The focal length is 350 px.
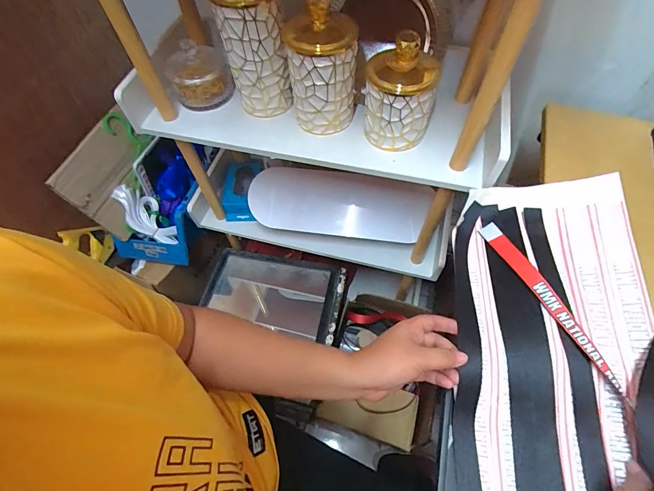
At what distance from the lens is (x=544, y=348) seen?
1.299 feet

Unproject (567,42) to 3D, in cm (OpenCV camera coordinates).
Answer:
(43.1, -36.4, 62.6)

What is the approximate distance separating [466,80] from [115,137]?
854 millimetres

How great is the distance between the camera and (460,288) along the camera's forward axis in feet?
1.507

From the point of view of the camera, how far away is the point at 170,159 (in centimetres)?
98.6

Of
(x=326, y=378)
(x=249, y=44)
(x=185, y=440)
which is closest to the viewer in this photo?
(x=185, y=440)

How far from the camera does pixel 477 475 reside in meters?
0.366

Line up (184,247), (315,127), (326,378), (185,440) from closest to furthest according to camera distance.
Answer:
1. (185,440)
2. (326,378)
3. (315,127)
4. (184,247)

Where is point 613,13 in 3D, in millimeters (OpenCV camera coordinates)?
(478, -386, 581)

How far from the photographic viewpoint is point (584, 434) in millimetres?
378

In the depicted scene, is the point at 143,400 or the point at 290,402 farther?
the point at 290,402

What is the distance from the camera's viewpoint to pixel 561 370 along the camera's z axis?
39.1cm

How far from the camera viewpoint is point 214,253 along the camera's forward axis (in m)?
1.105

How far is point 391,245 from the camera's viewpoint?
811mm

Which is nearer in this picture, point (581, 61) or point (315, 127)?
point (315, 127)

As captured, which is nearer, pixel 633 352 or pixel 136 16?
pixel 633 352

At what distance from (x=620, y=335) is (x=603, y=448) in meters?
0.124

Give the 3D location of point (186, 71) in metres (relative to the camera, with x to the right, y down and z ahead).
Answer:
(-0.259, -0.320, 0.642)

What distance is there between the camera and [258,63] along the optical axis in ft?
1.767

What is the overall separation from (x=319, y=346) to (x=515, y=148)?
70.5 cm

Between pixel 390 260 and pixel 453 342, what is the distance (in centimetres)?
41.3

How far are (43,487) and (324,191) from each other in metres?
0.719

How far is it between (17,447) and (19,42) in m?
1.095
